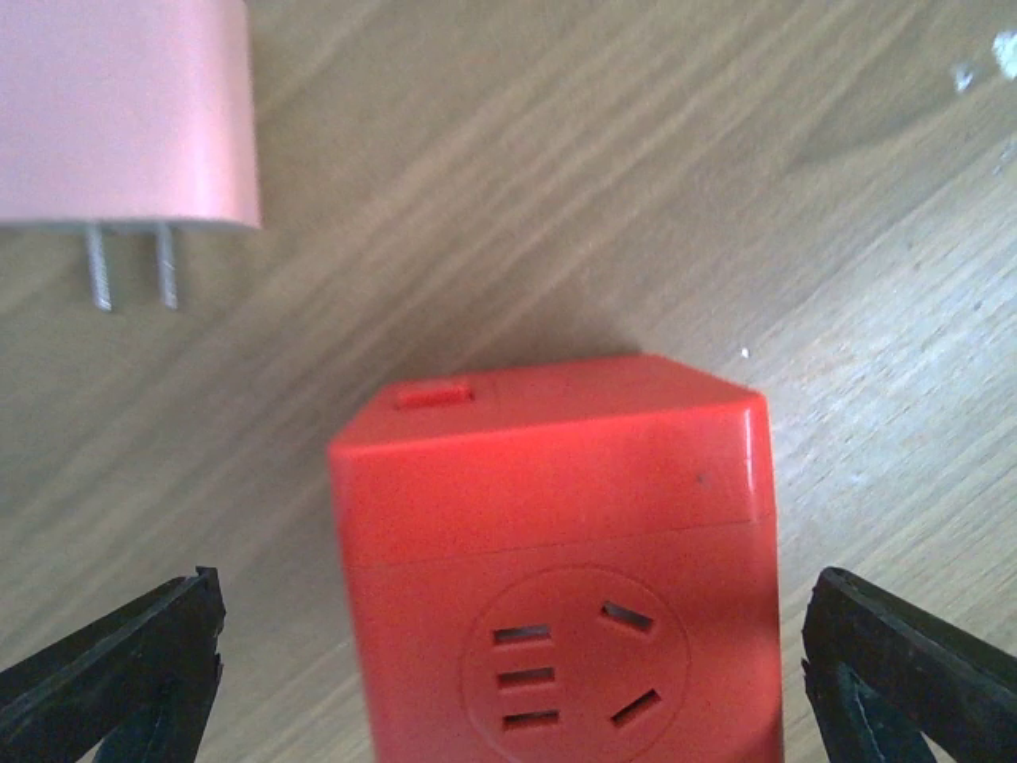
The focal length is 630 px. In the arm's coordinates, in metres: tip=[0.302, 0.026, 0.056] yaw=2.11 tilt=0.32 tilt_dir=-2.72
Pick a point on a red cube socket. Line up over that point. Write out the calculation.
Red cube socket: at (556, 557)
Spot straight below the gripper: (511, 611)
Offset right in the image ~ 0.005 m
Offset up in the image ~ 0.014 m
Image right, in the arm's axes = (cos(yaw), sin(yaw)) = (cos(2.11), sin(2.11)) = (-0.513, 0.858)
Image up, in the arm's axes = (-sin(yaw), cos(yaw)) = (-0.858, -0.513)
Move = offset right * image right + offset up * image up = 0.005 * (-0.513, 0.858) + 0.014 * (-0.858, -0.513) = (-0.015, -0.003) m
Goal = tip + move = (0.302, 0.026) + (-0.015, -0.003) = (0.287, 0.023) m
Distance to move = sqrt((-0.015)**2 + (-0.003)**2) = 0.015 m
Lined up already (within 0.02 m)? 0.015 < 0.02, so yes
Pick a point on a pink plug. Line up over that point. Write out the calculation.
Pink plug: at (119, 113)
Spot straight below the gripper: (511, 611)
Offset right in the image ~ -0.062 m
Offset up in the image ~ 0.078 m
Image right, in the arm's axes = (cos(yaw), sin(yaw)) = (cos(2.11), sin(2.11)) = (-0.513, 0.858)
Image up, in the arm's axes = (-sin(yaw), cos(yaw)) = (-0.858, -0.513)
Move = offset right * image right + offset up * image up = -0.062 * (-0.513, 0.858) + 0.078 * (-0.858, -0.513) = (-0.035, -0.093) m
Goal = tip + move = (0.302, 0.026) + (-0.035, -0.093) = (0.267, -0.067) m
Distance to move = sqrt((-0.035)**2 + (-0.093)**2) = 0.099 m
Lined up already (within 0.02 m)? 0.099 >= 0.02, so no
